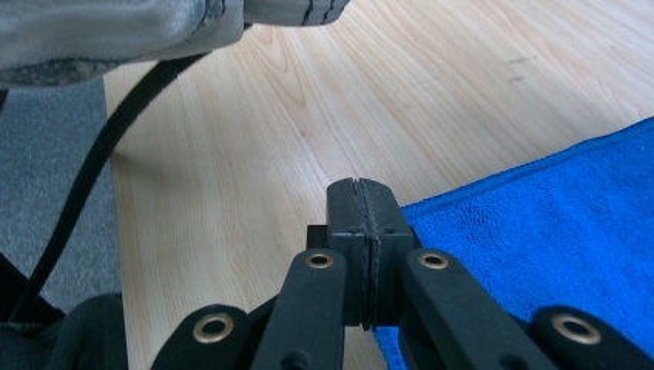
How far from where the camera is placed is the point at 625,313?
6.33 inches

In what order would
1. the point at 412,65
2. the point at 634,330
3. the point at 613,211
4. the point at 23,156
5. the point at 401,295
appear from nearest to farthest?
1. the point at 401,295
2. the point at 634,330
3. the point at 613,211
4. the point at 412,65
5. the point at 23,156

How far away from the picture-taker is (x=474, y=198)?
198 millimetres

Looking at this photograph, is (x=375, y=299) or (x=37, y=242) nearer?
(x=375, y=299)

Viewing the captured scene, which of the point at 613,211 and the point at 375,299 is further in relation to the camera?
the point at 613,211

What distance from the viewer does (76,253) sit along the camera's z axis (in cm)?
81.7

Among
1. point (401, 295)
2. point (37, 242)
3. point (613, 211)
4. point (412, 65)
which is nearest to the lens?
point (401, 295)

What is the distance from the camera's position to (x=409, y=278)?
0.069 meters

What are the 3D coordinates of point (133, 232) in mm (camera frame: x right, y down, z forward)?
(-102, 25, 177)

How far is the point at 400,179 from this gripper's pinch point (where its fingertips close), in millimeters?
100

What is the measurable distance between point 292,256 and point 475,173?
0.413 feet

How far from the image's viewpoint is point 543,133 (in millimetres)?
234

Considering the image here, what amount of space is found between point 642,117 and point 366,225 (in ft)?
0.934

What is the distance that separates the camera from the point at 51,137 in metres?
1.011

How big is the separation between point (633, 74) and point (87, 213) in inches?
42.85

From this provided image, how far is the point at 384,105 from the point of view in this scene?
0.243m

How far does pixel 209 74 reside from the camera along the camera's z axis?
0.254 meters

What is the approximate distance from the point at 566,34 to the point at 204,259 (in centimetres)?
36.8

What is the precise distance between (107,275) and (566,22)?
0.962 metres

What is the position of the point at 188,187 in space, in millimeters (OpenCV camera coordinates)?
(-80, 1, 195)

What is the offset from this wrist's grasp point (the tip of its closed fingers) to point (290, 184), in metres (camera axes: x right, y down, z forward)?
(-0.030, -0.009, 0.087)

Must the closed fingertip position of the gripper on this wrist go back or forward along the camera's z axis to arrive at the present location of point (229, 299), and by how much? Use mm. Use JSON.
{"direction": "forward", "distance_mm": 47}

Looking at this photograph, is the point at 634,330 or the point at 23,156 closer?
the point at 634,330

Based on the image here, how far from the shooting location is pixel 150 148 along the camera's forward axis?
210 millimetres

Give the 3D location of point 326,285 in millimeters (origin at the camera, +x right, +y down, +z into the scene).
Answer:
(0, 19, 64)

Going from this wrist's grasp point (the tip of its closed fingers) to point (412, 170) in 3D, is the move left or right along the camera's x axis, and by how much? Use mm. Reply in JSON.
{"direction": "right", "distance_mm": 45}

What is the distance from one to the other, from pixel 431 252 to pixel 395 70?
0.732ft
